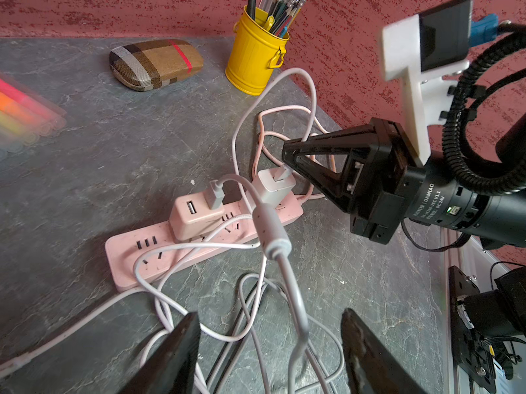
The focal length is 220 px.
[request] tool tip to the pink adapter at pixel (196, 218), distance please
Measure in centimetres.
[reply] 11.5 centimetres
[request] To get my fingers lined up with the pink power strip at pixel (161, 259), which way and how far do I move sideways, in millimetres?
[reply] 98 millimetres to the left
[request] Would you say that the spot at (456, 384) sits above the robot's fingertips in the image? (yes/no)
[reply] No
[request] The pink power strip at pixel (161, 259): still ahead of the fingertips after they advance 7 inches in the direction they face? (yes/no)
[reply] No
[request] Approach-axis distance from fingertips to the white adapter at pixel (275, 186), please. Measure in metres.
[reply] 0.149 metres
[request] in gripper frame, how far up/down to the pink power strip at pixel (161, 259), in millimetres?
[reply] 51 millimetres down
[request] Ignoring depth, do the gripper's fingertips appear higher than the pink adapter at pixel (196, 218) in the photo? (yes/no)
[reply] No
